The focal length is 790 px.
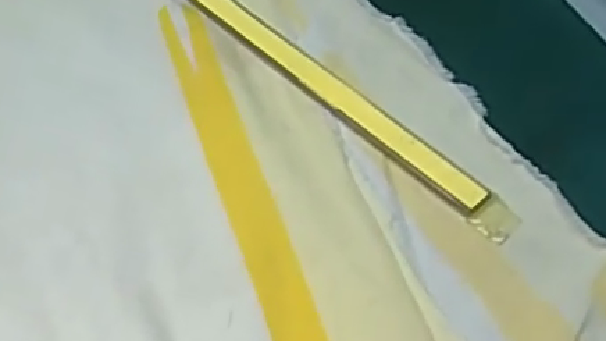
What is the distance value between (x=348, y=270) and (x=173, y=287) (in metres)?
0.060

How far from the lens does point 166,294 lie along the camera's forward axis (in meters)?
0.268

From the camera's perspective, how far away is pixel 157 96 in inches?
12.50

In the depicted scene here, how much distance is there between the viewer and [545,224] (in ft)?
0.901

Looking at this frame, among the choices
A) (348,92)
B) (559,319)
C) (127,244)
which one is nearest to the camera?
(559,319)

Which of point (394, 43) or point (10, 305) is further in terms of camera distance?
point (394, 43)

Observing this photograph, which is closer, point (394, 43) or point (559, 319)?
point (559, 319)

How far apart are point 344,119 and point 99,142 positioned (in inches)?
3.80

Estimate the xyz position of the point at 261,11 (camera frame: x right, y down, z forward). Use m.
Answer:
(-0.018, -0.069, 0.344)

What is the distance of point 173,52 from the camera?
0.327 metres

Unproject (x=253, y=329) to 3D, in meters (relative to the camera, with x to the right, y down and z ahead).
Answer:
(-0.016, 0.052, 0.257)

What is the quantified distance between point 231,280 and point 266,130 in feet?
0.209

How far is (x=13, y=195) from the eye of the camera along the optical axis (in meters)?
0.298

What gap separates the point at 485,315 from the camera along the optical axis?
25.7 centimetres

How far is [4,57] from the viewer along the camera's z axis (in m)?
0.335

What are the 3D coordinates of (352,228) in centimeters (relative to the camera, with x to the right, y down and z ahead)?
(1.7, 2.1, 27.7)

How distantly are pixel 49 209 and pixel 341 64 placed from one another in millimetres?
129

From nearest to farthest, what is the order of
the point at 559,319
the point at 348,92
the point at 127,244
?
the point at 559,319
the point at 127,244
the point at 348,92

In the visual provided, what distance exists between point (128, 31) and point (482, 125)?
154 millimetres

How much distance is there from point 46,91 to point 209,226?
3.88 inches

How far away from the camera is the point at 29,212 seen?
0.294 meters

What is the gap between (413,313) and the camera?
0.258m
